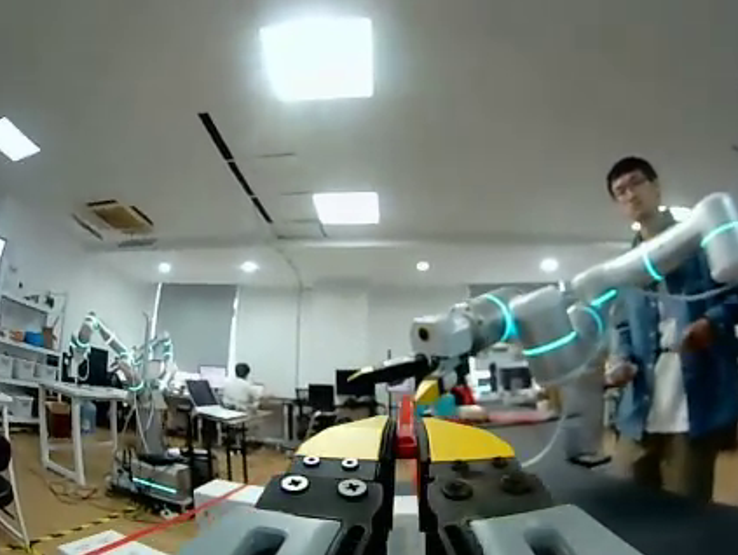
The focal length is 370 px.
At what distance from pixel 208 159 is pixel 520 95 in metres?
2.373

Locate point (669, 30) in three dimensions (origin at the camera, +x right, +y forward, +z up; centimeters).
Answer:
(161.5, 117.1, 137.0)

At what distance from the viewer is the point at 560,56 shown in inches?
63.60

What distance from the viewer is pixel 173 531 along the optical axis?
1.605m

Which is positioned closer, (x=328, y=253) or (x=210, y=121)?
(x=210, y=121)

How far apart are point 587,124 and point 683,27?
3.610 feet

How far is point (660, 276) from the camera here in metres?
0.687

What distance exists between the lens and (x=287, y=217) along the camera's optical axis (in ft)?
12.210

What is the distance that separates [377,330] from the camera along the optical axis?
531.1 centimetres

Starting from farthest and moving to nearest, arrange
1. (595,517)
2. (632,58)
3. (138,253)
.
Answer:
1. (138,253)
2. (632,58)
3. (595,517)

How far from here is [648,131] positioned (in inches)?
81.38

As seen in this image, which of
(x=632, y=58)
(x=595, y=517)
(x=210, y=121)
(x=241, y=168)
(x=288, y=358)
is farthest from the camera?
(x=288, y=358)

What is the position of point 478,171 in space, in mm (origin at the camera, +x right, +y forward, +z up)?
(900, 2874, 875)

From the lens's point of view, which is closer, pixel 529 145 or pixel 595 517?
pixel 595 517

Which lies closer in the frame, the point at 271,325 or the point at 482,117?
the point at 482,117

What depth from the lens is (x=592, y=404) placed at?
2216 mm

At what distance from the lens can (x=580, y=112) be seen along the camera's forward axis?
2.038 meters

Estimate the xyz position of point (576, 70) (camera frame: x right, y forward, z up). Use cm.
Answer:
(120.8, 169.1, 123.6)

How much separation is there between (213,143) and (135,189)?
4.036 ft

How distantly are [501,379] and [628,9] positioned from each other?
479.0 centimetres

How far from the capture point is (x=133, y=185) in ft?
9.671

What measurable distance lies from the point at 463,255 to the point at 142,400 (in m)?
3.862

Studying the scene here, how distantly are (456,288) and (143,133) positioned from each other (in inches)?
178.74
